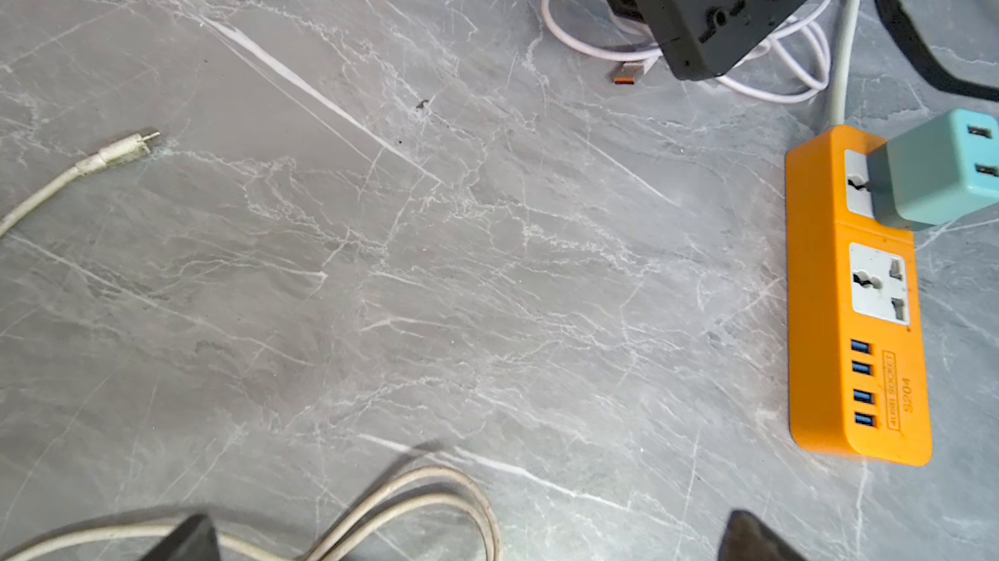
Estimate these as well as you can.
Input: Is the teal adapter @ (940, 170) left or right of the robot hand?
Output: Right
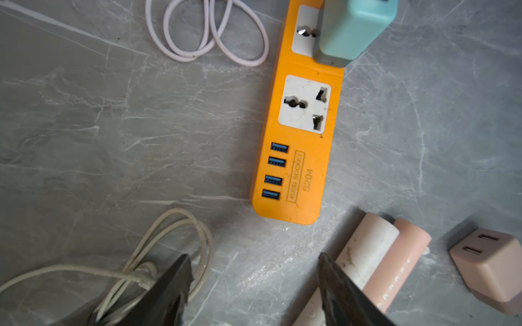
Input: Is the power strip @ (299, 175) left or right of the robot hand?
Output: Right
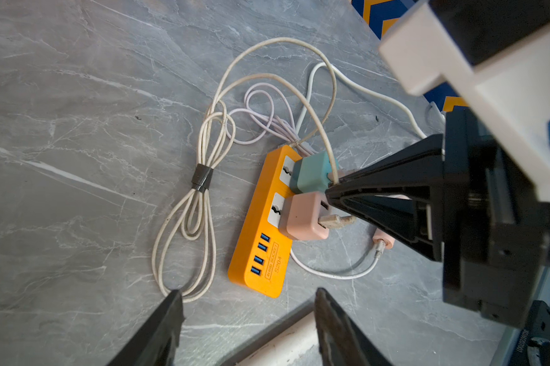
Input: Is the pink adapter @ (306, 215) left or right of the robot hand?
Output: Right
